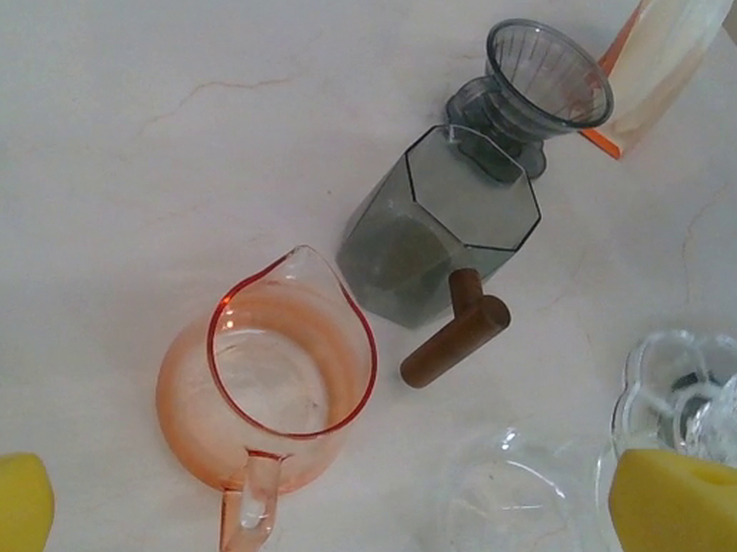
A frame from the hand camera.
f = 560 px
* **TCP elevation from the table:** 0.208 m.
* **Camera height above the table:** 0.302 m.
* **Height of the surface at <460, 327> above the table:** 0.077 m.
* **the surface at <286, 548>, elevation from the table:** 0.000 m.
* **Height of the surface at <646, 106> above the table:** 0.049 m.
